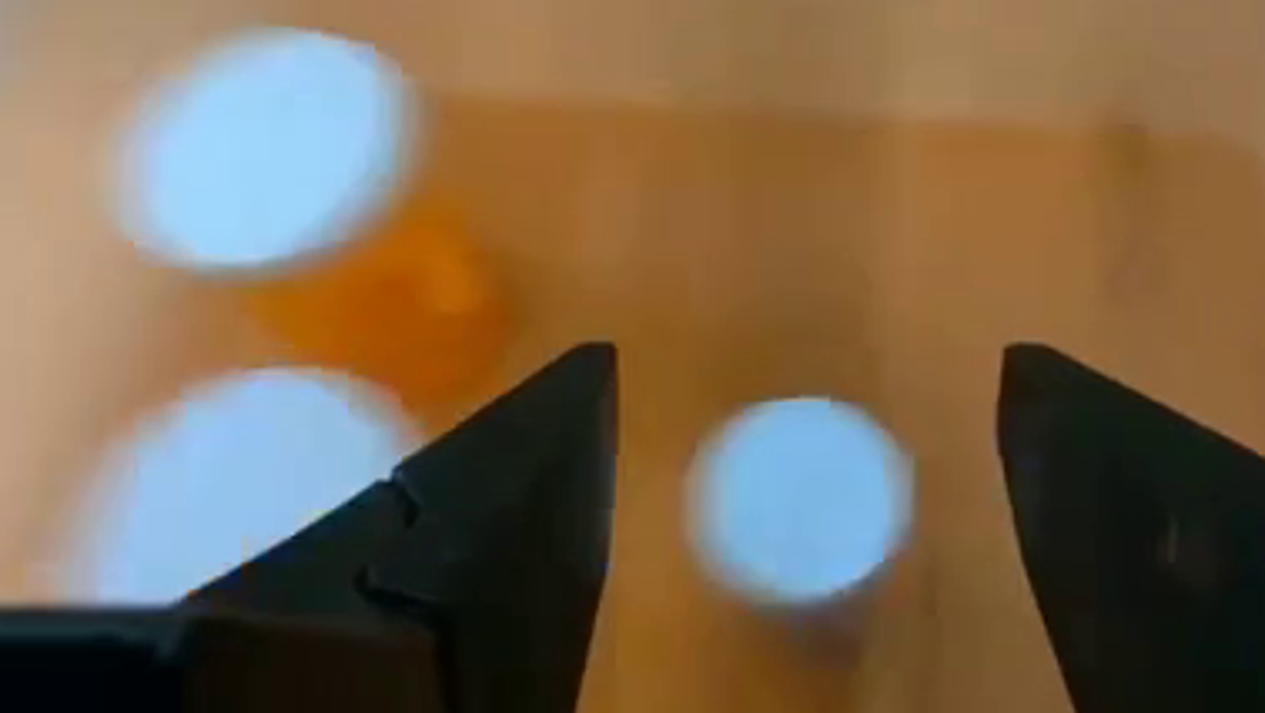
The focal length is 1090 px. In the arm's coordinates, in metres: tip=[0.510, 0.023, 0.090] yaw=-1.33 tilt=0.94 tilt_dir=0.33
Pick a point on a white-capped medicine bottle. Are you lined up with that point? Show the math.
White-capped medicine bottle: pixel (801, 500)
Spot straight below the gripper: (843, 507)
Gap right in the picture ≈ -0.006 m
Gap up in the picture ≈ 0.001 m
Picture right, in the arm's axes = (cos(yaw), sin(yaw)) = (cos(-1.33), sin(-1.33)) = (0.238, -0.971)
Picture up, in the arm's axes = (-sin(yaw), cos(yaw)) = (0.971, 0.238)
Move = gap right × picture right + gap up × picture up = -0.006 × (0.238, -0.971) + 0.001 × (0.971, 0.238) = (0.000, 0.006) m
Goal = tip + move = (0.510, 0.023) + (0.000, 0.006) = (0.510, 0.029) m
Distance to move = √(0.000² + 0.006²) = 0.006 m
Lined up (within 0.02 m)? 0.006 < 0.02, so yes
